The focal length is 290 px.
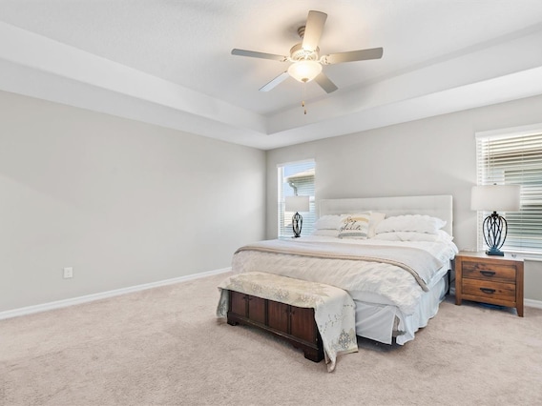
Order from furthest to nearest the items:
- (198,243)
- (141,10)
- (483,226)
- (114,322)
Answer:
(198,243)
(483,226)
(114,322)
(141,10)

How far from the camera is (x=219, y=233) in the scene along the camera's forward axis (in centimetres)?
543

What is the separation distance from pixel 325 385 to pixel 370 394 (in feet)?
0.91

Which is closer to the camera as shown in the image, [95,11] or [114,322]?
[95,11]

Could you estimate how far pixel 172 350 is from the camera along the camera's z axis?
241cm

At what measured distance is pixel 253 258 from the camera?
3.29m

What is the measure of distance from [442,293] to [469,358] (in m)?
1.40

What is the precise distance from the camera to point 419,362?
7.04 ft

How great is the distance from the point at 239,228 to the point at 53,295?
10.0 feet

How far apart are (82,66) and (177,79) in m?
1.00

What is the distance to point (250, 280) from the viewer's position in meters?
2.75

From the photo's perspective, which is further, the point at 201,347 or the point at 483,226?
the point at 483,226

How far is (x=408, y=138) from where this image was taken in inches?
172

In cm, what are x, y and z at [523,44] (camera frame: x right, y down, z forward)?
(241, -152, 277)

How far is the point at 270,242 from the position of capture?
3.69m

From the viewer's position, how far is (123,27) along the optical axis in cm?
263

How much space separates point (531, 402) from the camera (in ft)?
5.58

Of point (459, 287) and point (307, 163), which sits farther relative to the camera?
point (307, 163)

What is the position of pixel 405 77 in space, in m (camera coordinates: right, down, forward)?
(1.61, -1.51, 3.50)

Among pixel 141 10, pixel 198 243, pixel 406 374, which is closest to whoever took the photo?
pixel 406 374

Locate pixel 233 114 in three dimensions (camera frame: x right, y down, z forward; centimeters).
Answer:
(-58, -135, 449)

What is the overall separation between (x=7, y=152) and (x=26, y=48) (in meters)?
1.24

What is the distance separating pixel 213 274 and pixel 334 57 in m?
4.04
